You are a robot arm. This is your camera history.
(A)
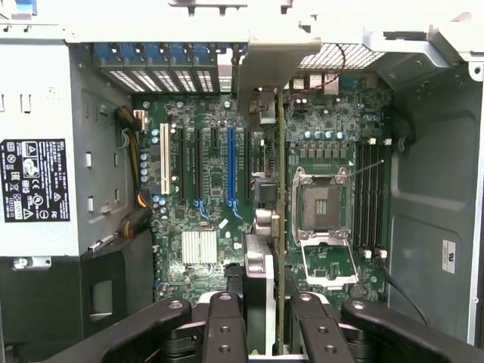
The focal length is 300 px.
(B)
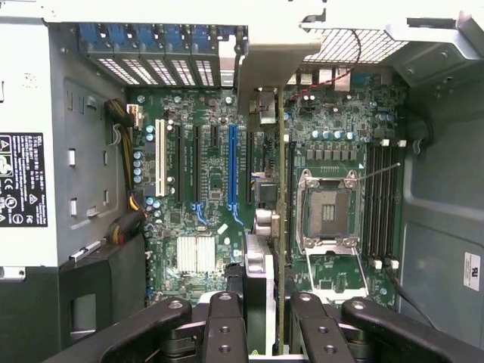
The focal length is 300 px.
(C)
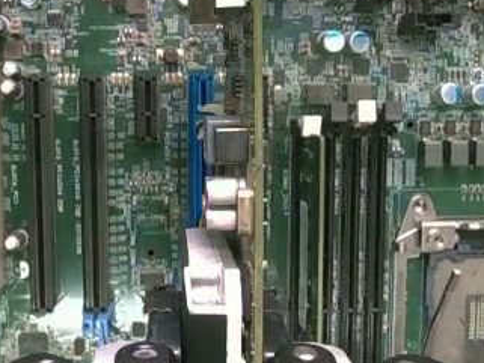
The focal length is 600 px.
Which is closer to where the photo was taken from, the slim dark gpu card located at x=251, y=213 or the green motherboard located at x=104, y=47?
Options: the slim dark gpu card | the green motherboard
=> the slim dark gpu card
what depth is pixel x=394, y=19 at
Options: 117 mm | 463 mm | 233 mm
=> 233 mm
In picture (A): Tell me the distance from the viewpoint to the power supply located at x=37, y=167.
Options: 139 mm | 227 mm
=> 227 mm
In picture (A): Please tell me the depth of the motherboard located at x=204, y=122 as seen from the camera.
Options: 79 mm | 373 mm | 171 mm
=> 373 mm
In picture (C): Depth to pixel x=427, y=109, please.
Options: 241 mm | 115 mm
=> 241 mm
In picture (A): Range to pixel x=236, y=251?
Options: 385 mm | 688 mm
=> 385 mm
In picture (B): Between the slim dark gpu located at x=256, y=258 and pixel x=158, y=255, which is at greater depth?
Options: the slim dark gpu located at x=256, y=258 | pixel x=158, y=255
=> pixel x=158, y=255
